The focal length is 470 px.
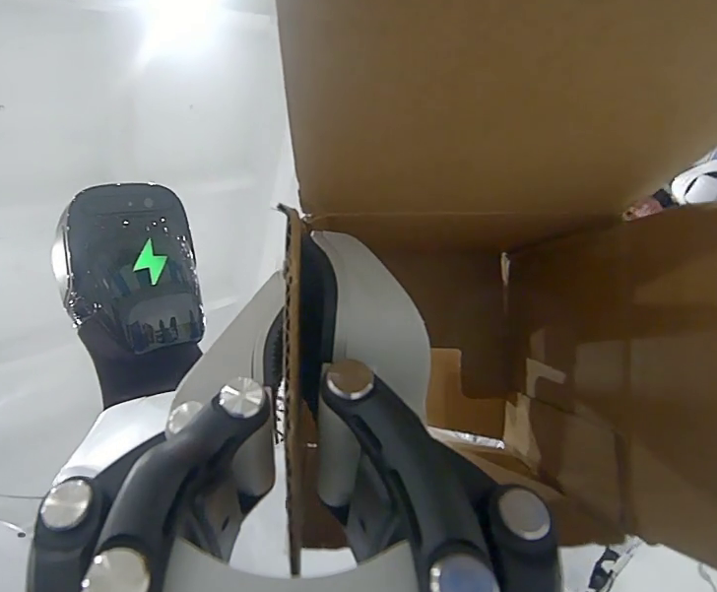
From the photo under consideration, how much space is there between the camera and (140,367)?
0.51 m

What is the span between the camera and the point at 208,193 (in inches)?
180.95

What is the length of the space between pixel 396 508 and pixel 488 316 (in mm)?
132

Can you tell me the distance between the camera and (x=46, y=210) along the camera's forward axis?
3727mm

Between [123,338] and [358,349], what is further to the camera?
[123,338]

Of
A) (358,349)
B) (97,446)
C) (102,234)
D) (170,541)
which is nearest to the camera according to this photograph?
(170,541)

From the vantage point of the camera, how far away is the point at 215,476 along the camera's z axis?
0.258 feet

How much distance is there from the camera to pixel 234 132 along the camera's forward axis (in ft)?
14.78

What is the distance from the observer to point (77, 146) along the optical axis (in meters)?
3.68

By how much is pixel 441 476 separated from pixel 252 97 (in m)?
4.93

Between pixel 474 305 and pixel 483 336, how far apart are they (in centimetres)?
1.3

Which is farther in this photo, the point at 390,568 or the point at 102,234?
the point at 102,234

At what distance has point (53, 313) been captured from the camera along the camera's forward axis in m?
4.09

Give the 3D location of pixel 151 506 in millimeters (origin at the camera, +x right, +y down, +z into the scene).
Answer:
(-29, 30, 65)

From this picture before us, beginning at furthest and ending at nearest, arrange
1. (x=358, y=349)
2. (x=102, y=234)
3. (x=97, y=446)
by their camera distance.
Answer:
(x=102, y=234)
(x=97, y=446)
(x=358, y=349)

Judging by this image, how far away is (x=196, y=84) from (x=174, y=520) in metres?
4.70

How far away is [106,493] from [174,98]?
4.64m

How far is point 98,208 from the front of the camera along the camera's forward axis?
500 millimetres

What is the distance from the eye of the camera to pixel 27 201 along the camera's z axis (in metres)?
3.61

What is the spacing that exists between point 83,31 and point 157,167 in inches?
51.10

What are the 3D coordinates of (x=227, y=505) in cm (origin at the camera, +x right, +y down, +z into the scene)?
(-2.3, 3.8, 8.4)

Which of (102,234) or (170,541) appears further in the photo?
(102,234)

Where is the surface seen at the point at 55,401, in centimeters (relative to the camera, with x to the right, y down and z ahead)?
(-296.7, 107.7, 434.3)
